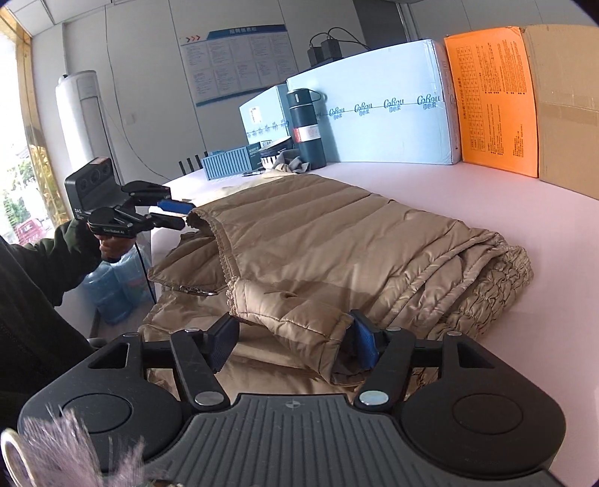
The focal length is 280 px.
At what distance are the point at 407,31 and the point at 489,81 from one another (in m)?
4.393

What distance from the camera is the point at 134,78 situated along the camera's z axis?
187.9 cm

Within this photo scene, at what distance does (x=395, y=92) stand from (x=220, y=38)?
8.320ft

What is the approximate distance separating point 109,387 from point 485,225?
34.4 cm

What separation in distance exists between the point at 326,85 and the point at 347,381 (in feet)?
2.386

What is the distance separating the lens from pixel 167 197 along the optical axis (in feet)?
1.229

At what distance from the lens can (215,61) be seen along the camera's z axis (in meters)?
2.188

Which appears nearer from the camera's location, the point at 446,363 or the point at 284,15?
the point at 446,363

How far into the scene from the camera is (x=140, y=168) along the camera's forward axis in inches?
85.31

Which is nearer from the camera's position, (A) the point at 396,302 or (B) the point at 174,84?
(A) the point at 396,302

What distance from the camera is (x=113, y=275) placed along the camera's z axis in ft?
5.257

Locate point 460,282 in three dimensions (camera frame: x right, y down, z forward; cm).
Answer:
(9.4, 1.8, 13.3)

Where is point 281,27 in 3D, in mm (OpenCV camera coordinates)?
(-98, -2419, 2342)

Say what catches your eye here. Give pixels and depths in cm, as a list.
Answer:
- dark green steel flask [306, 127]: 68.1 cm

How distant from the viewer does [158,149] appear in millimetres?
2209

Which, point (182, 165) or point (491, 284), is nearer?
point (491, 284)

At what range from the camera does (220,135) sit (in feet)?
8.089

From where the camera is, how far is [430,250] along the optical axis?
0.153m
